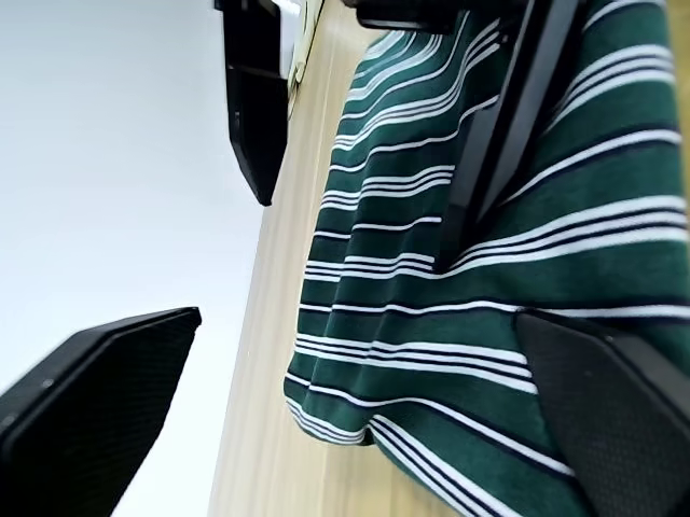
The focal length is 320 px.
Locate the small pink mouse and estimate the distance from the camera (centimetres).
not visible
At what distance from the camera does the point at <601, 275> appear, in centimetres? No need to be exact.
8
